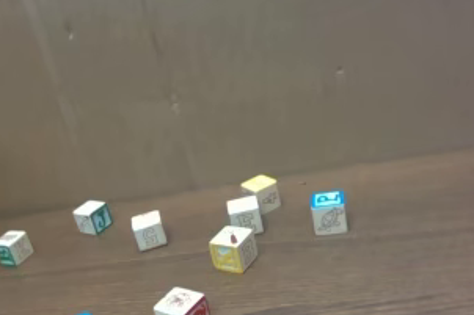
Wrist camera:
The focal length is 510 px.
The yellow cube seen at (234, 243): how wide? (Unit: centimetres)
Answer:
Just about 4.1 centimetres.
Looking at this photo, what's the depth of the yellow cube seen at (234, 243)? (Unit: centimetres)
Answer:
I'd estimate 45.0 centimetres.
